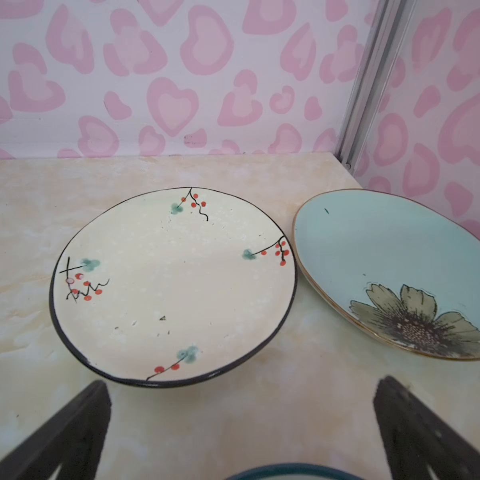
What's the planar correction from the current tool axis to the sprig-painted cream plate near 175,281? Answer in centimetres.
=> left by 5.5, down by 4.7
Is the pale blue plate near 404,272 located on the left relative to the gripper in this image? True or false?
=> false
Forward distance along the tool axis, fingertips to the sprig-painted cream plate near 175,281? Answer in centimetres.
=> 13.5
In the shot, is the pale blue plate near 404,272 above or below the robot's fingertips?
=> above
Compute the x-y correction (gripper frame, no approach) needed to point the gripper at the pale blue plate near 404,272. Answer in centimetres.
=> right by 16.6, down by 5.9
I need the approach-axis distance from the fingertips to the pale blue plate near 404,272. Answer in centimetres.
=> 16.3
